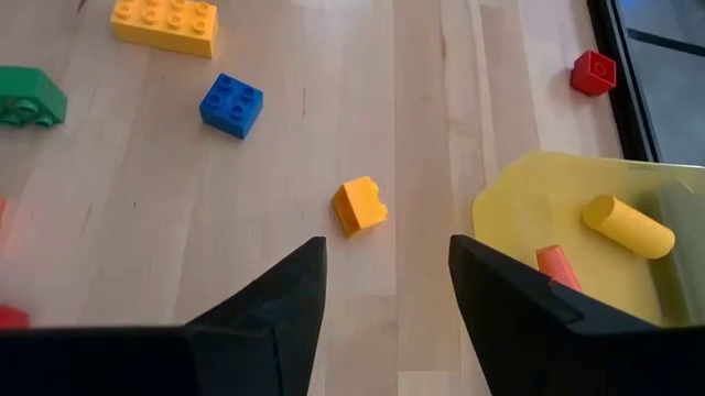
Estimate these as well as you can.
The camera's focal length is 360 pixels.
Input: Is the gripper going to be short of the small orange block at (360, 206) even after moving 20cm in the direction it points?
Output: no
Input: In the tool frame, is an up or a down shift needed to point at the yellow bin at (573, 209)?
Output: down
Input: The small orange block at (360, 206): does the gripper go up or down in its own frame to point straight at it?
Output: down
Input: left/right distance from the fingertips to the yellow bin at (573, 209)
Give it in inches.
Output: right: 7.1in
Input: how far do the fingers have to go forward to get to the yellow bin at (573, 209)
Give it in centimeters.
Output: 18.9cm
